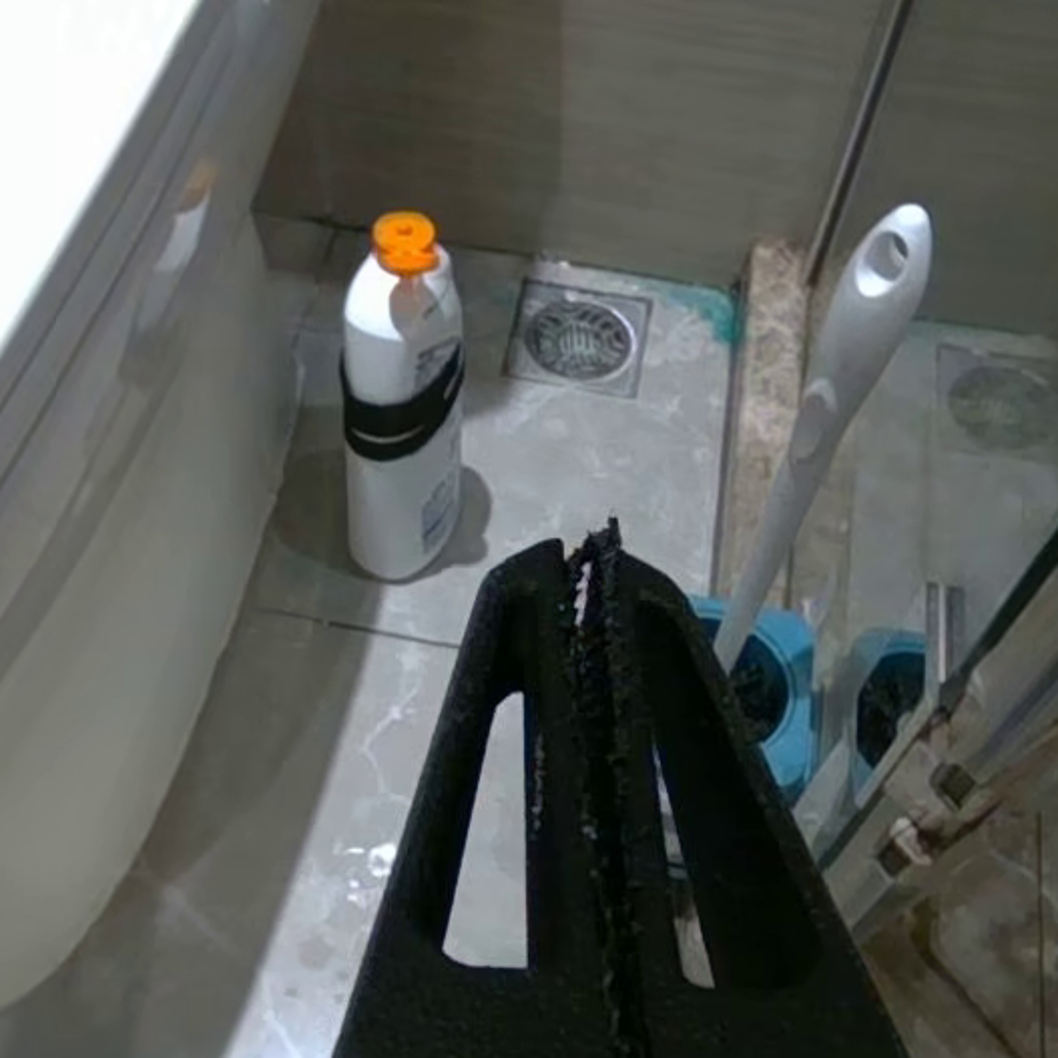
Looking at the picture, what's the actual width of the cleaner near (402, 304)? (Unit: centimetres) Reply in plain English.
6.5 centimeters, roughly.

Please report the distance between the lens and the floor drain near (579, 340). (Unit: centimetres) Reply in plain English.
It's about 96.3 centimeters away.

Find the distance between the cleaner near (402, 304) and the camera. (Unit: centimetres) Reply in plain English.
About 64.5 centimeters.

